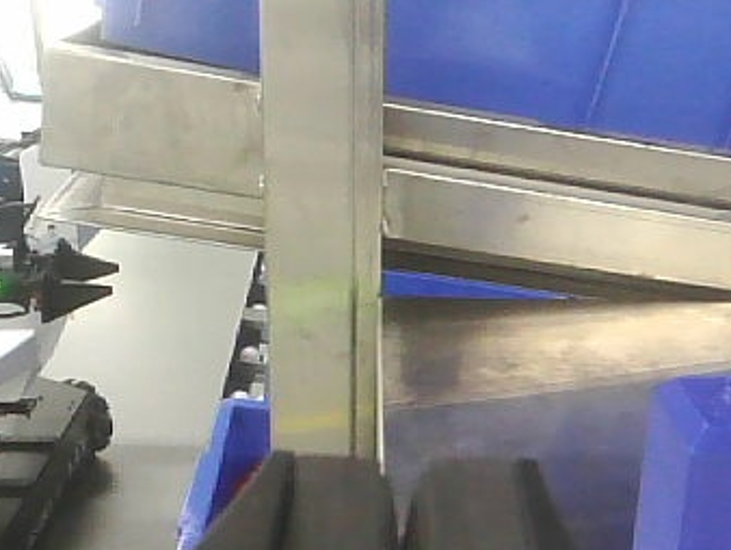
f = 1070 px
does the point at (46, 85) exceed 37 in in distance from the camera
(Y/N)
N
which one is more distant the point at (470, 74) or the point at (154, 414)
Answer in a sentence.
Of the point at (470, 74) and the point at (154, 414), the one sitting further away is the point at (154, 414).
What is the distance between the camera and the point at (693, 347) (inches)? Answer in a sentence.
Looking through the camera, the point at (693, 347) is about 21.1 in away.
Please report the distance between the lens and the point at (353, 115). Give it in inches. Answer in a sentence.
From where the picture was taken, the point at (353, 115) is about 21.7 in away.
